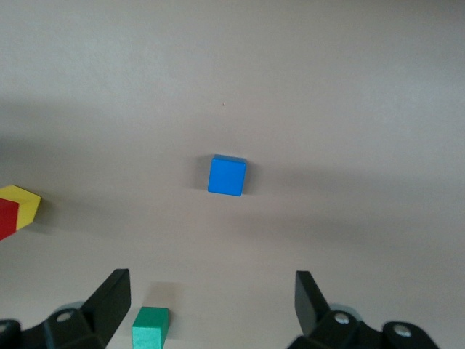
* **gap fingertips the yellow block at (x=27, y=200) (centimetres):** 40.8
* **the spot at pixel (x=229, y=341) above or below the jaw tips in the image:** below
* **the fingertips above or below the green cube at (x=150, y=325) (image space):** above
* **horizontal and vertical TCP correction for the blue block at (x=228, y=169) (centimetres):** right 0.5, up 4.1
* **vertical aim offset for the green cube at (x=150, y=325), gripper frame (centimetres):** down 22.2
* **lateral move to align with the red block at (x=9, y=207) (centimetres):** left 30.2
